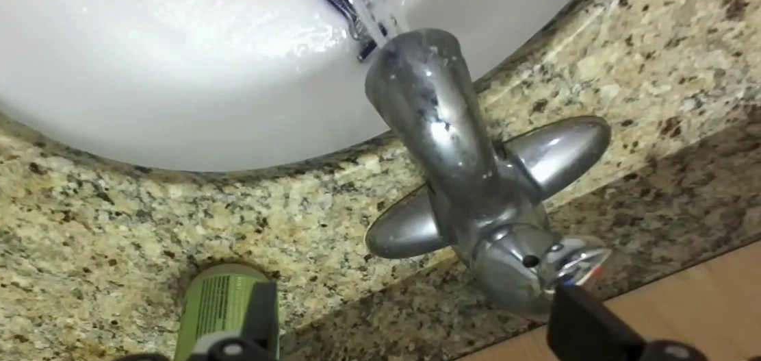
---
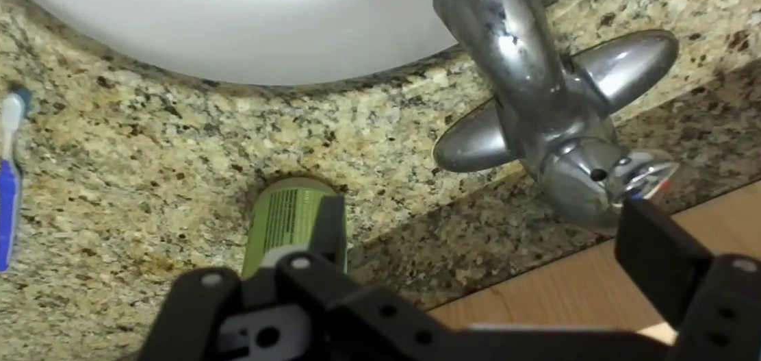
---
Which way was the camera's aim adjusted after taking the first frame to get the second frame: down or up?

down

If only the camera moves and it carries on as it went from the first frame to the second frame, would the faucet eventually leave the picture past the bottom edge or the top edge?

the top edge

